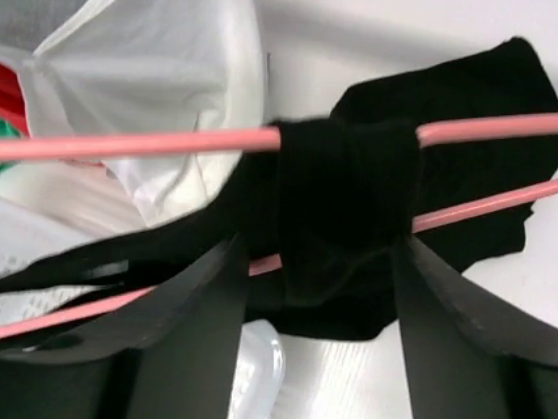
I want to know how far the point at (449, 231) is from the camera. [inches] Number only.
18.1

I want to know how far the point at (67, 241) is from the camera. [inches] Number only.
18.0

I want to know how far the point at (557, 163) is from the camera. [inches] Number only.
18.1

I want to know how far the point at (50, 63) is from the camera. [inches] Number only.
13.3

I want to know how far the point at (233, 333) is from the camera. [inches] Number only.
4.4

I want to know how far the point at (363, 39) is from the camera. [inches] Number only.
22.2

